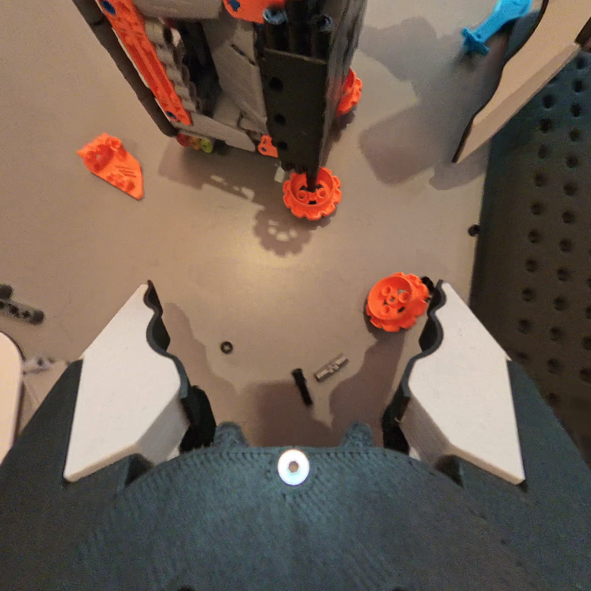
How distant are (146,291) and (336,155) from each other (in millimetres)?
163

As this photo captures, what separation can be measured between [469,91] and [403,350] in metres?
0.22

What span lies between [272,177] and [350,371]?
0.15 metres

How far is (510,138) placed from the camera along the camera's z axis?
0.19 metres

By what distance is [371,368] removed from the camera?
17.4 centimetres

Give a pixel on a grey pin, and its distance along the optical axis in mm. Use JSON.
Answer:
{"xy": [331, 371], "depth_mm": 167}

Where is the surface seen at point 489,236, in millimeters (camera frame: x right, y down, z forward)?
(143, -43, 182)

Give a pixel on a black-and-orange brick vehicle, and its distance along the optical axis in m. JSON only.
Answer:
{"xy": [243, 80], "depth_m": 0.122}

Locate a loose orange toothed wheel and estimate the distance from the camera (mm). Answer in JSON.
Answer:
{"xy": [396, 302], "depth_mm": 155}

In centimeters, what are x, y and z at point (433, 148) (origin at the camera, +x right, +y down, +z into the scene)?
(11.0, -11.7, 19.7)

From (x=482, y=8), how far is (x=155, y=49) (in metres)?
0.29

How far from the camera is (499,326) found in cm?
16.8

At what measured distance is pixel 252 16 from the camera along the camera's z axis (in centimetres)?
8.7

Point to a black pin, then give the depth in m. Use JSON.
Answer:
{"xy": [301, 386], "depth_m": 0.163}

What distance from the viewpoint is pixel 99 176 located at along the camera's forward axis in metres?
0.17

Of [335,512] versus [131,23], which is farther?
[131,23]

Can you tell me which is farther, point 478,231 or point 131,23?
point 478,231

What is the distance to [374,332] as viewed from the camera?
0.18 meters

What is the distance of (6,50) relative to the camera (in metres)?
0.17

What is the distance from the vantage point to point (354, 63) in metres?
0.20

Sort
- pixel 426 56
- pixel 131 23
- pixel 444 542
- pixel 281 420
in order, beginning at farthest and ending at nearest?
1. pixel 426 56
2. pixel 281 420
3. pixel 131 23
4. pixel 444 542
